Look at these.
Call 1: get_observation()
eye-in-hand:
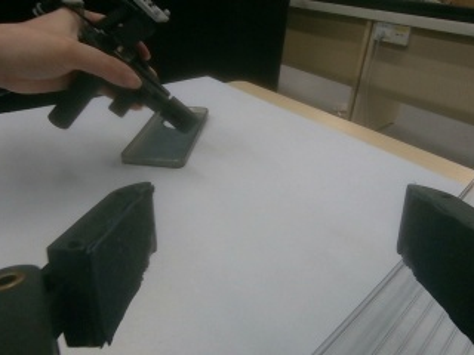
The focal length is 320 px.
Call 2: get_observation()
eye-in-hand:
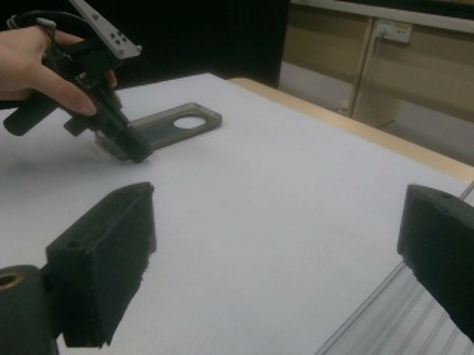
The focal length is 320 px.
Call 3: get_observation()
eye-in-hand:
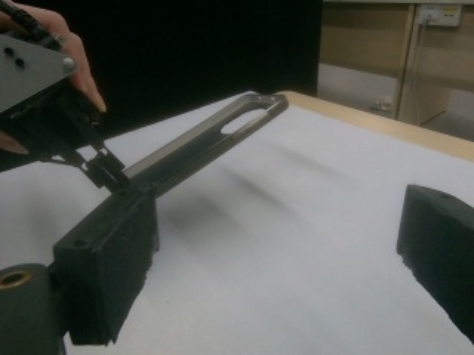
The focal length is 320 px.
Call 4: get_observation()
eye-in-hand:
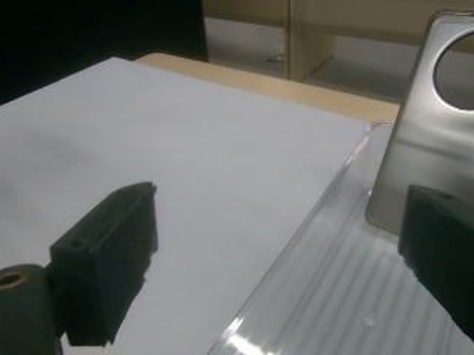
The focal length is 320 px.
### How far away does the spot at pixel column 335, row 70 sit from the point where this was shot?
209.0cm

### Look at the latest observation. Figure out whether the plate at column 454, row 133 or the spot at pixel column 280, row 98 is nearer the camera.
The plate at column 454, row 133

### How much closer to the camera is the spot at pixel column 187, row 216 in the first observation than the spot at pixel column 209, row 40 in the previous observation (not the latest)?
97.6cm

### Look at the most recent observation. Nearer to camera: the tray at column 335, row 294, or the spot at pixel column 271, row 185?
The tray at column 335, row 294

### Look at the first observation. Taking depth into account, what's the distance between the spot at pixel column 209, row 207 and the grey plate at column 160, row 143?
14.9cm

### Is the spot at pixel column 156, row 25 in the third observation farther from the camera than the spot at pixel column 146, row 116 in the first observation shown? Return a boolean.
True

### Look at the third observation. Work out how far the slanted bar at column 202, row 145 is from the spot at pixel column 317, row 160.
16.5cm

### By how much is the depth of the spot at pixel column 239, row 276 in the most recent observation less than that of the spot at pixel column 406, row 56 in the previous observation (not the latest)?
133.9cm

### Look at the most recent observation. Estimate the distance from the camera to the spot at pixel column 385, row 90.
184.4cm

